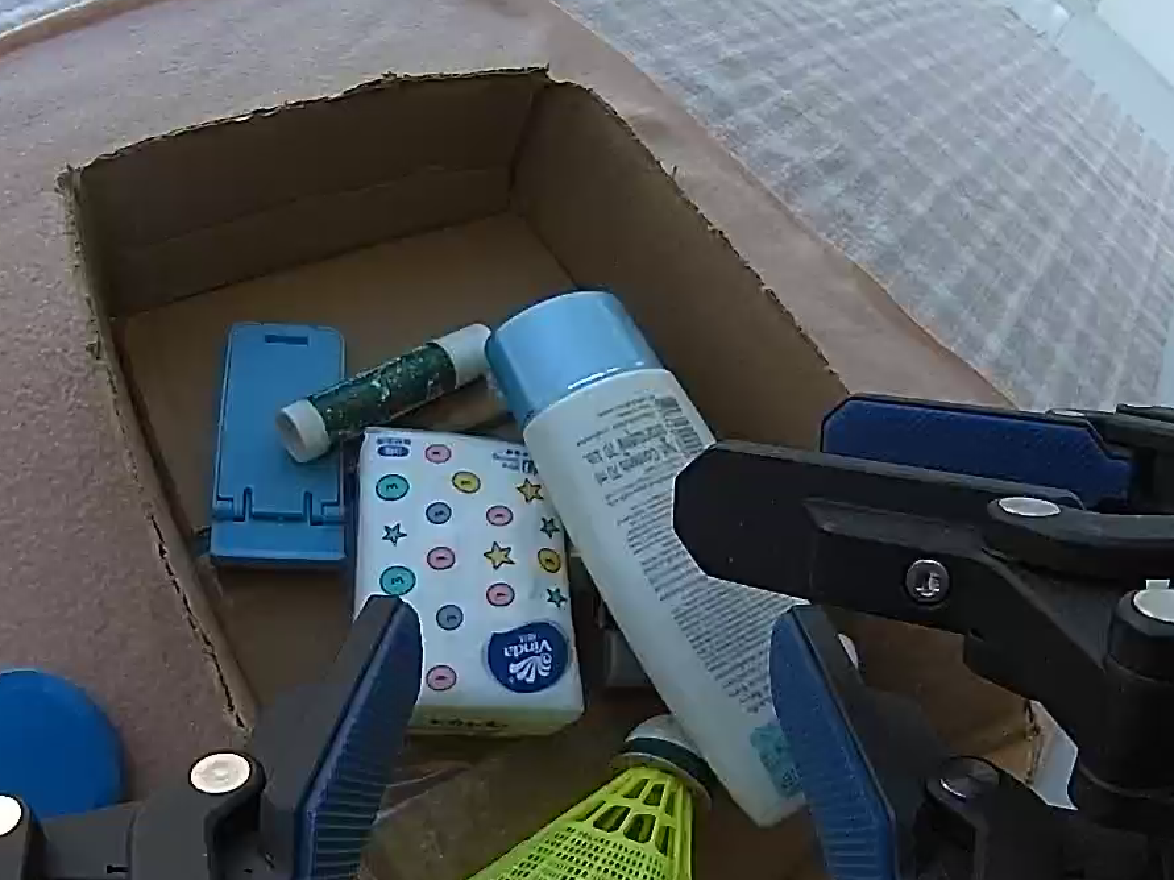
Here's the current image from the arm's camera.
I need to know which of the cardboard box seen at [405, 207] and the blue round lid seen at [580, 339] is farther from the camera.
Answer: The cardboard box.
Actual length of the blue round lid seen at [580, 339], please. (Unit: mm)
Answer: Roughly 40 mm.
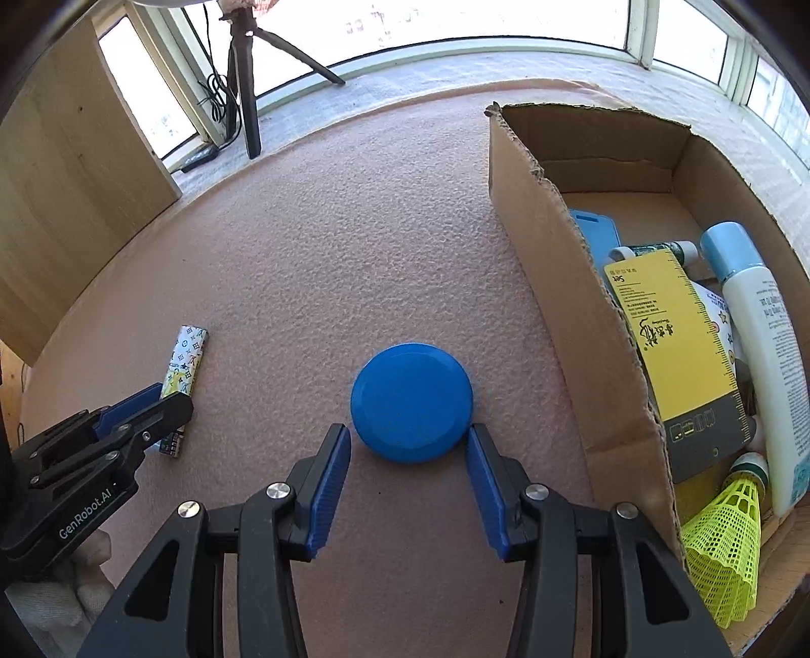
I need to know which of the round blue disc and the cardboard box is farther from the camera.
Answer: The cardboard box.
